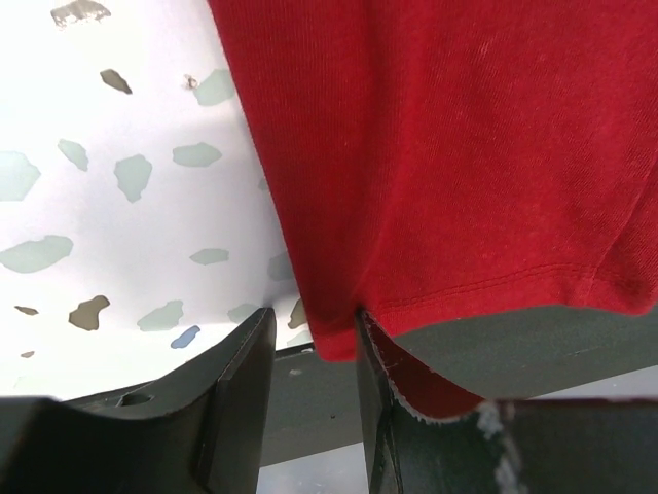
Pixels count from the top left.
[request] farther from camera: the surface at 433,58 or the surface at 503,250?
[reply] surface at 503,250
[request] Can you tell how far the surface at 532,388 is from the camera, in mm? Roughly is fine. Digits only.
[reply] 240
[request] If you measured from the camera, would the surface at 361,128 or the surface at 40,341 be closer?
[reply] surface at 361,128
[request] Estimate the camera's range to the surface at 25,90. Answer in mm. Roughly is fine. Digits only.
[reply] 83
[request] Would the surface at 526,90 be more than 40 mm from the camera in this shot?
[reply] Yep.
[request] what is distance between the surface at 532,388 and the surface at 40,341
Answer in mm. Roughly is fine. Digits only.
[reply] 249
